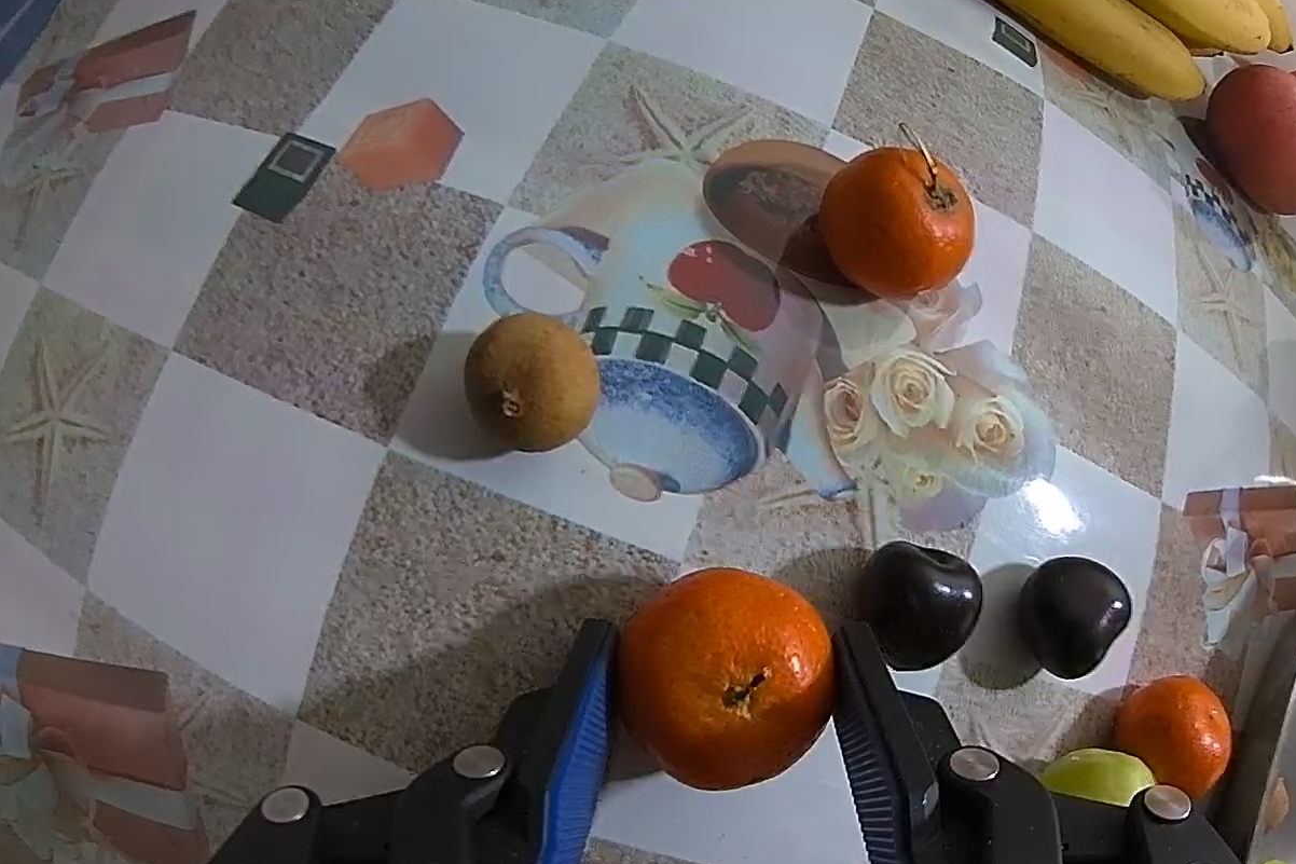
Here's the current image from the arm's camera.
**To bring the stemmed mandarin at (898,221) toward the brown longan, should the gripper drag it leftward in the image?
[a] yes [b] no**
a

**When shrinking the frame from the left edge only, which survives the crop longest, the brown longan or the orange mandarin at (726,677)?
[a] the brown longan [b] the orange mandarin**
b

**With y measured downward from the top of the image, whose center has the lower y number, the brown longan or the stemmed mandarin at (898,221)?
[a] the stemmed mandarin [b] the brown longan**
a

